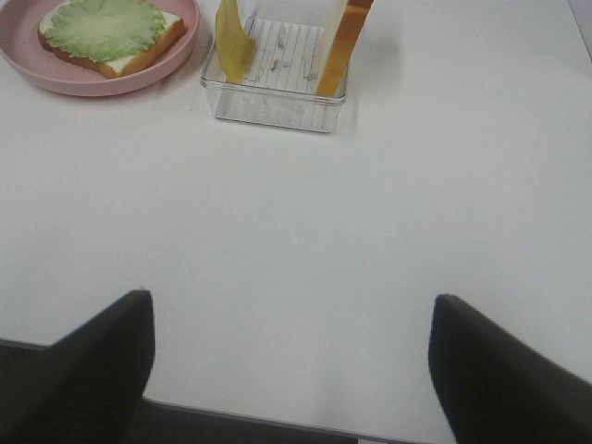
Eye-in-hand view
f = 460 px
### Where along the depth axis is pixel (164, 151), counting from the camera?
It's roughly 424 millimetres from the lens.

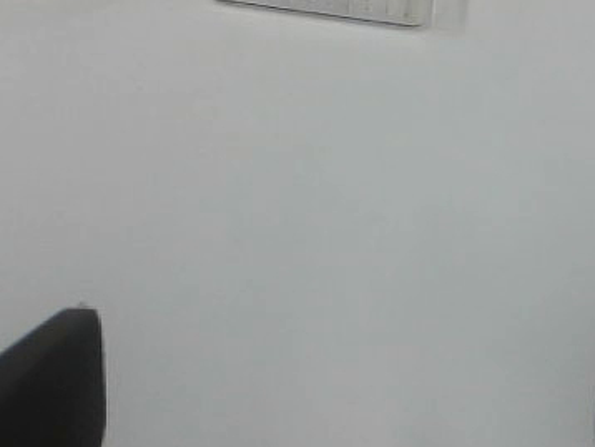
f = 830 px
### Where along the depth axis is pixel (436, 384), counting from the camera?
It's roughly 338 millimetres from the lens.

